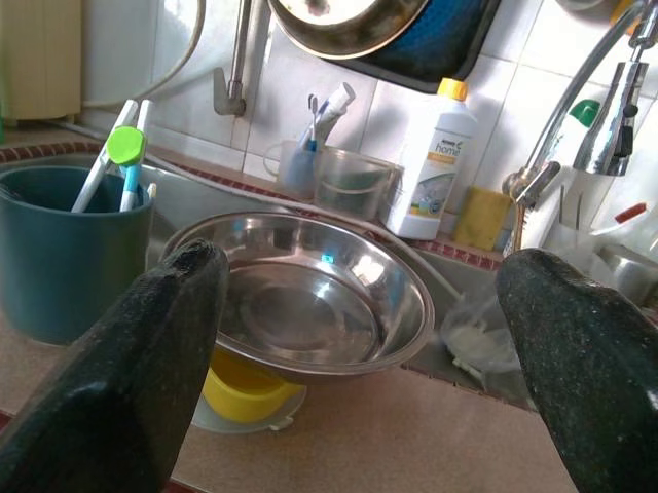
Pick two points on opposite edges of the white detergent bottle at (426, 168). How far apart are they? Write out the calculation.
Real size ≈ 22.3 cm
Edge pixels: (401, 237), (458, 81)
Size in the image = √((458 − 401)² + (237 − 81)²) = 166 px
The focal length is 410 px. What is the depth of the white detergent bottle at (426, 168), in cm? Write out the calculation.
Distance from the camera = focal length × real size / size in the image = 410 × 22.3 / 166 = 55.1 cm
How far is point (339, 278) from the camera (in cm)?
26.2
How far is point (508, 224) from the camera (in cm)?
63.3
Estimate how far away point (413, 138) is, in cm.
57.8
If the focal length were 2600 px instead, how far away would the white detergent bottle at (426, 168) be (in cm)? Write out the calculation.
Distance from the camera = focal length × real size / size in the image = 2600 × 22.3 / 166 = 349.3 cm
